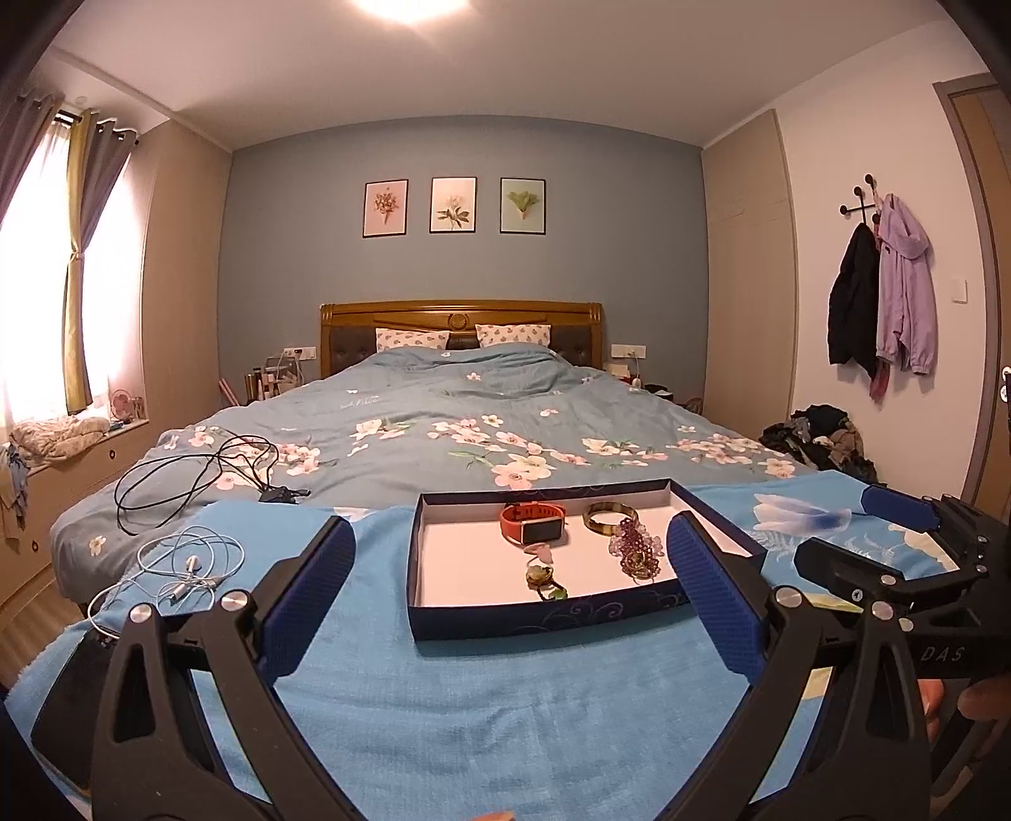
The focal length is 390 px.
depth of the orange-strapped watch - 35.4 centimetres
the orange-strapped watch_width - 6.3 centimetres
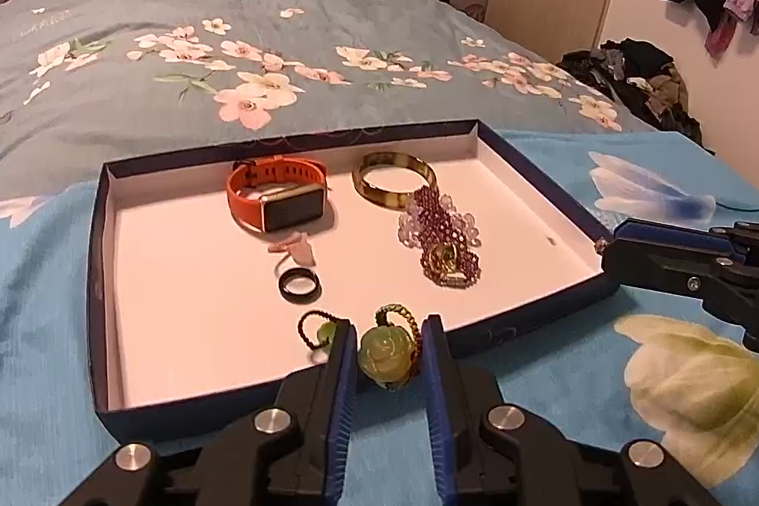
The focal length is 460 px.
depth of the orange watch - 27.6 centimetres
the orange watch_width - 6.1 centimetres
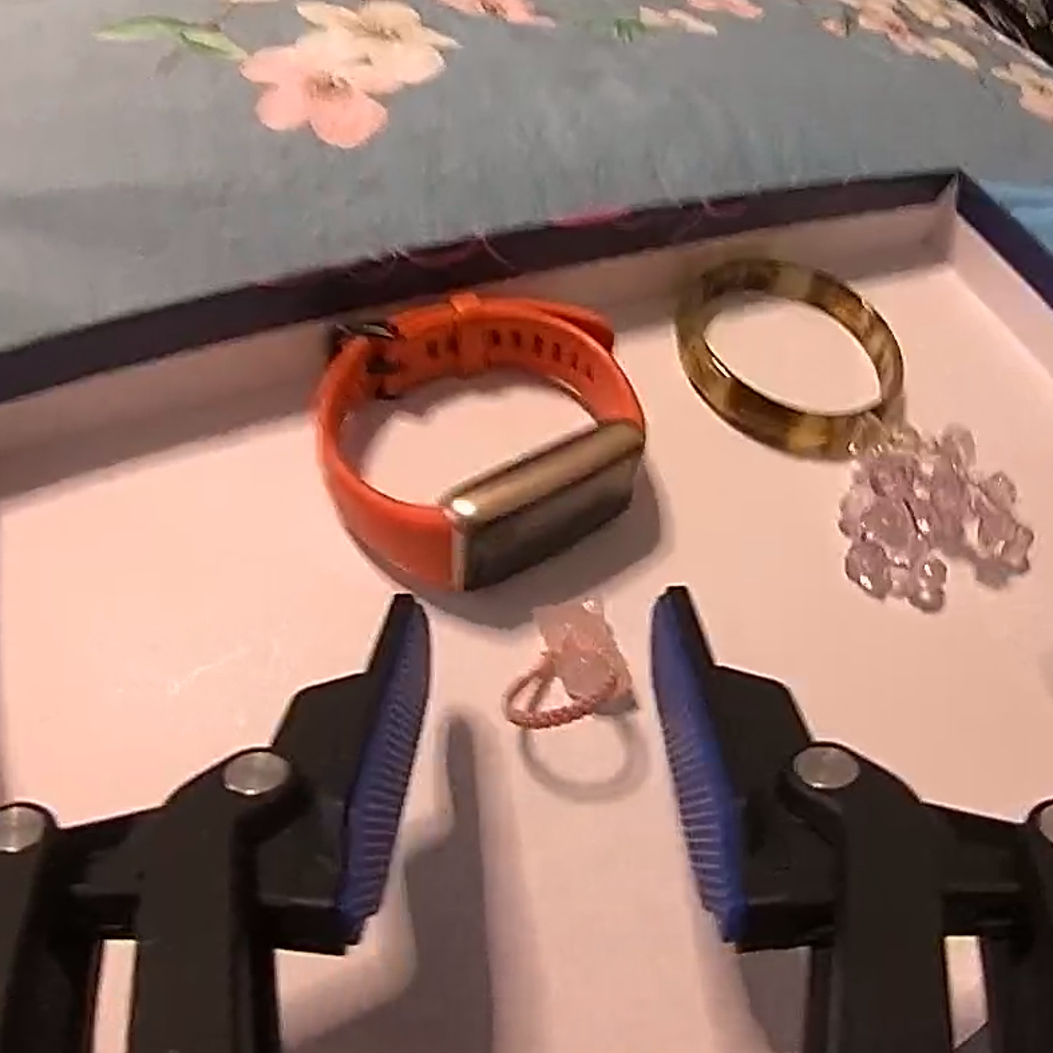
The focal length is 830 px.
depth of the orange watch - 14.3 centimetres
